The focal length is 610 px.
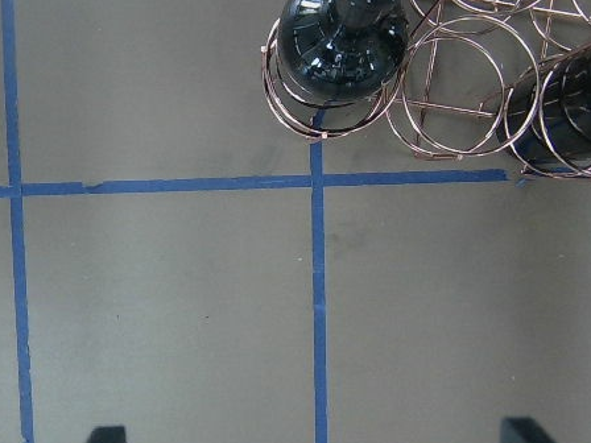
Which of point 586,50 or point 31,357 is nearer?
point 586,50

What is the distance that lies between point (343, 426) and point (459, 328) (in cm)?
12.5

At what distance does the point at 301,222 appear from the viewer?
1.624 feet

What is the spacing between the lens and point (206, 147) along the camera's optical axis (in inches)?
19.14

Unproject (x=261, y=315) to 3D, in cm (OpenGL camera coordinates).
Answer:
(-2.8, -7.7, -50.1)

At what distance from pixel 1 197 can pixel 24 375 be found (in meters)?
0.148

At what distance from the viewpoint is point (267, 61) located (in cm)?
41.0

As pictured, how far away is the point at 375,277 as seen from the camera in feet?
1.646

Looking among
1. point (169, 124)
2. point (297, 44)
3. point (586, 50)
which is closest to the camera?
point (297, 44)

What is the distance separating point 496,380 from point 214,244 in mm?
258

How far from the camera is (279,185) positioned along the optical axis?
1.613 ft

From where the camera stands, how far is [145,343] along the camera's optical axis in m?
0.499

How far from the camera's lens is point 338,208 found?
495 mm

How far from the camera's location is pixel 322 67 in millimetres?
317

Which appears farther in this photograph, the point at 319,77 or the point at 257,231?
the point at 257,231

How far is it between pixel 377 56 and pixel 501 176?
22.7cm

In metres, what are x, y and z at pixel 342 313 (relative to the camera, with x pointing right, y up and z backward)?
(0.038, -0.075, -0.503)

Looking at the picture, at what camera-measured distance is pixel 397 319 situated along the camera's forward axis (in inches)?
19.92

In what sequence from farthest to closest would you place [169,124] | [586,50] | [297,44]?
[169,124]
[586,50]
[297,44]

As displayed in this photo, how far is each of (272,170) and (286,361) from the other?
0.518 ft

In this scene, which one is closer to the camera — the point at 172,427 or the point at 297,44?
the point at 297,44

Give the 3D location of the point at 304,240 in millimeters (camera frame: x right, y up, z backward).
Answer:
(7, -15, -497)

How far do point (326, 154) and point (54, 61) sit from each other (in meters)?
0.229
